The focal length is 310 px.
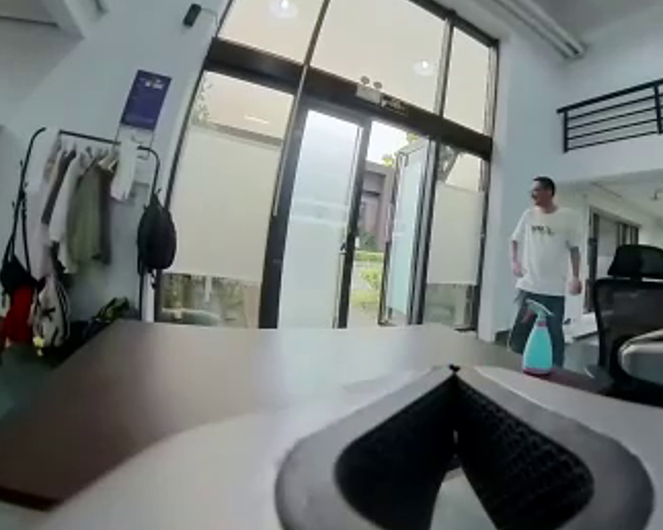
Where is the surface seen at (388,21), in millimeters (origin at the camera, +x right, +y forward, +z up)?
(448, 2948, 2780)

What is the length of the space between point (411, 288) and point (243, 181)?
6.529 ft

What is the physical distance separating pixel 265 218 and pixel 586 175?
13.102 feet

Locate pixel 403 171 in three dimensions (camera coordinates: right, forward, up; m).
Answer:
(0.839, 3.680, 1.154)

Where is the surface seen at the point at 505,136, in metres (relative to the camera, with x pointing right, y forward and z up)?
(2.095, 3.235, 1.620)

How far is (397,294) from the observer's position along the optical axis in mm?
3666

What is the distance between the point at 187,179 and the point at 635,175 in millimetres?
4954

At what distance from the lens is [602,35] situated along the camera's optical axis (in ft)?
8.64

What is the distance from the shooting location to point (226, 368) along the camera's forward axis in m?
0.74

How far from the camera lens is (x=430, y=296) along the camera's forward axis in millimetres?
3468

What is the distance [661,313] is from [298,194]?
2874 mm

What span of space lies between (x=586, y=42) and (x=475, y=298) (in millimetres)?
4446

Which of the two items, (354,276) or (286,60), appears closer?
(286,60)

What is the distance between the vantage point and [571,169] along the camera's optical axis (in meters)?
3.29

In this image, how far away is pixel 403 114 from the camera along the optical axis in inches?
120.25

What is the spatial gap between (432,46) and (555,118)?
2229 millimetres

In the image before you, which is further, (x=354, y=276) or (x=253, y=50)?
(x=354, y=276)

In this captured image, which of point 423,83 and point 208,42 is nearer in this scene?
point 208,42

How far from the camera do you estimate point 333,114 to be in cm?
293.8

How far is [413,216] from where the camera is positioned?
11.182 feet

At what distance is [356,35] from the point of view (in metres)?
2.88
